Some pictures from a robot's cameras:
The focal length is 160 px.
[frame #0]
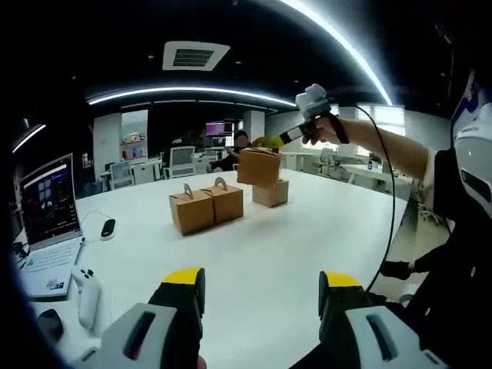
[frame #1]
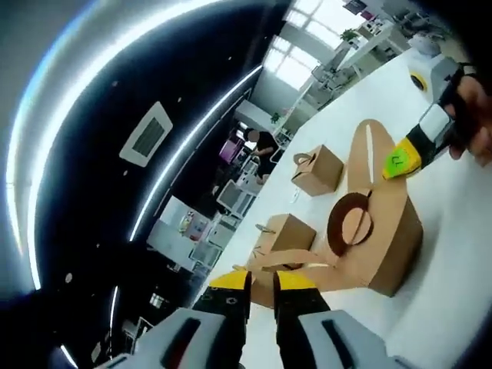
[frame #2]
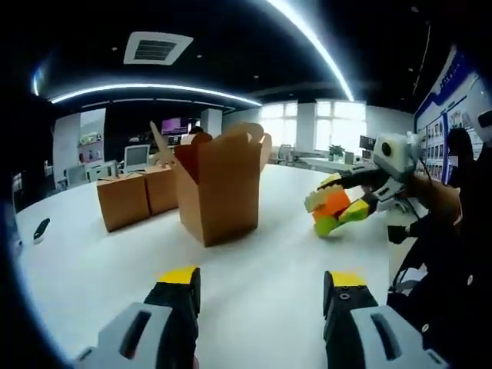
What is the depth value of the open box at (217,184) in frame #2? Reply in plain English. Its depth is about 18 centimetres.
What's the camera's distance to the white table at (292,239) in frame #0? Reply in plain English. Roughly 37 centimetres.
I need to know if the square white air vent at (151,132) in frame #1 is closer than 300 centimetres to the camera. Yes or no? yes
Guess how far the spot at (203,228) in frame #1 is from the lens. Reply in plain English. 386 centimetres.
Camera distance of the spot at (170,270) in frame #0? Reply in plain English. It's 25 centimetres away.
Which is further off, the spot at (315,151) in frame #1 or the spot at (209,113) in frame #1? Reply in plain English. The more distant is the spot at (209,113) in frame #1.
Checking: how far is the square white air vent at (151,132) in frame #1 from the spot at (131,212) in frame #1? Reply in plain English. About 196 centimetres apart.
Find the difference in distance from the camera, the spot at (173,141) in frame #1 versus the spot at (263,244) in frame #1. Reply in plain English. Something like 269 centimetres.
